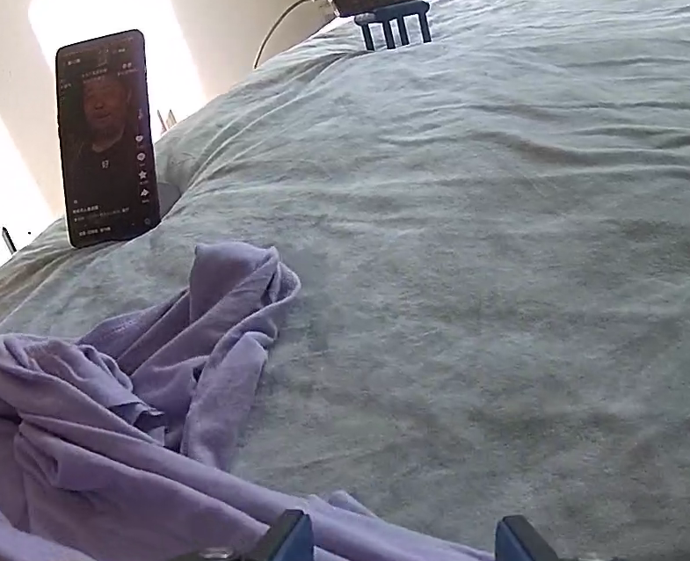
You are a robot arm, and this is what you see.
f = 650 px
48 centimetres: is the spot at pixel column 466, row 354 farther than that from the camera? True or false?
False.
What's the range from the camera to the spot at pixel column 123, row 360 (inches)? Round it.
12 inches.
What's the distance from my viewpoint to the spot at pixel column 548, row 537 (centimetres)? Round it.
17 centimetres.
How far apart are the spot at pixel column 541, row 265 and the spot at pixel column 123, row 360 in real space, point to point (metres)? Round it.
0.20 metres.
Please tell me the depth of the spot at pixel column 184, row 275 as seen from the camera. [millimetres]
377 millimetres.
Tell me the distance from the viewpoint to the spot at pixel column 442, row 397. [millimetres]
239 millimetres.
